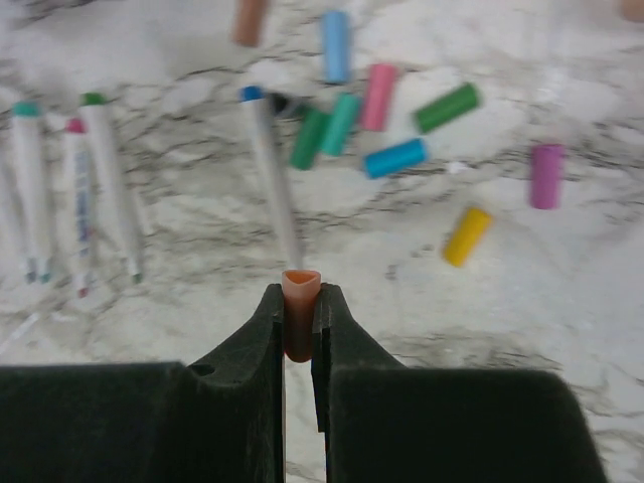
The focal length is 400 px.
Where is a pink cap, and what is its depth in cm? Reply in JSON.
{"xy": [383, 72], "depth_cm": 18.3}
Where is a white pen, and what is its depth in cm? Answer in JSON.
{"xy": [93, 110], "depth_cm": 21.2}
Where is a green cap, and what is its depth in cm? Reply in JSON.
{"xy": [459, 101], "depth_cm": 18.1}
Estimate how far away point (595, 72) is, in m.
0.18
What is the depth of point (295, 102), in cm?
18.0
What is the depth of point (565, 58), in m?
0.18
